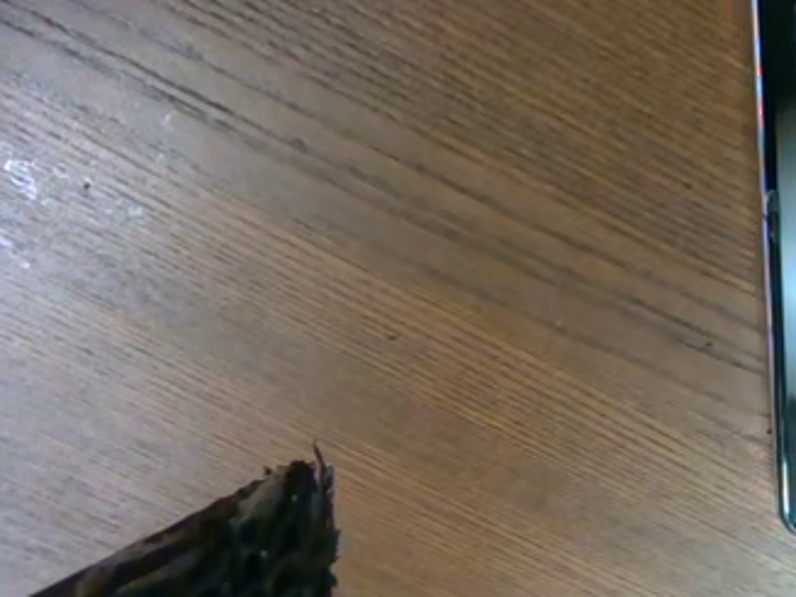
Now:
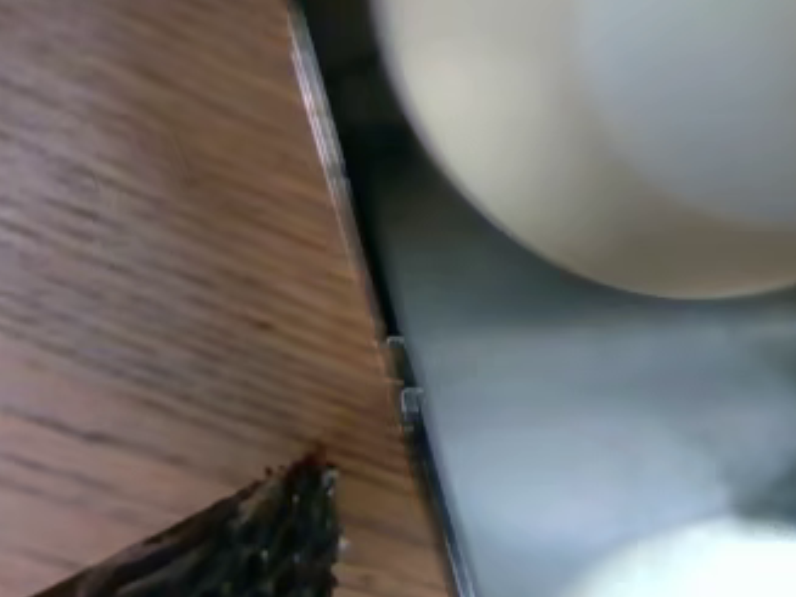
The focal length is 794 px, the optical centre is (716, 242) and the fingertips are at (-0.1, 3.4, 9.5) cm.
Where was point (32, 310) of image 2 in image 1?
[559, 167]
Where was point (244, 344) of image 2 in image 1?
[673, 195]
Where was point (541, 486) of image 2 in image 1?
out of view
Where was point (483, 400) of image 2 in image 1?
out of view
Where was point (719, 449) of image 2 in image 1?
out of view
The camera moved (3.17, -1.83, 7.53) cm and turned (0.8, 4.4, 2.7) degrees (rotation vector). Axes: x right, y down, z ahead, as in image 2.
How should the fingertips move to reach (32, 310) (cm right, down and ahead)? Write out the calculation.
In image 1: (559, 167)
Lens distortion: small
With the camera's turn undone = (559, 167) rotated by (-0.8, -4.4, -2.7) degrees = (492, 186)
Disparity in x = 492 - 32 = 460 px
Pixels from centre = 492 - 716 = -224 px
Depth = (focal length * move right - pixels from centre * move ahead) / disparity = (794 * 3.17 - (-224) * 7.53) / 460 = (2516.98 - (-1686.72)) / 460 = 4203.7 / 460 = 9.1 cm
Right of the camera = (x - centre x) * depth / focal length = (32 - 716) * 9.1 / 794 = -7.8 cm
Down from the camera = (y - centre y) * depth / focal length = (310 - 242) * 9.1 / 794 = 0.8 cm
From the fingertips = (right, down, depth) - fingertips = (-7.8, 0.8, 9.1) - (-0.1, 3.4, 9.5) = (-7.7, -2.6, -0.4) cm
Would the fingertips close on that exact spot? no
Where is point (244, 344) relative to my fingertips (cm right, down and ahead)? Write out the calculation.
In image 1: (673, 195)
Lens distortion: small
With the camera's turn undone = (673, 195) rotated by (-0.8, -4.4, -2.7) degrees = (610, 209)
Disparity in x = 610 - 244 = 366 px
Pixels from centre = 610 - 716 = -106 px
Depth = (focal length * move right - pixels from centre * move ahead) / disparity = (794 * 3.17 - (-106) * 7.53) / 366 = (2516.98 - (-798.18)) / 366 = 3315.16 / 366 = 9.1 cm
Right of the camera = (x - centre x) * depth / focal length = (244 - 716) * 9.1 / 794 = -5.4 cm
Down from the camera = (y - centre y) * depth / focal length = (344 - 242) * 9.1 / 794 = 1.2 cm
From the fingertips = (right, down, depth) - fingertips = (-5.4, 1.2, 9.1) - (-0.1, 3.4, 9.5) = (-5.3, -2.2, -0.4) cm
Would the fingertips close on that exact spot? no
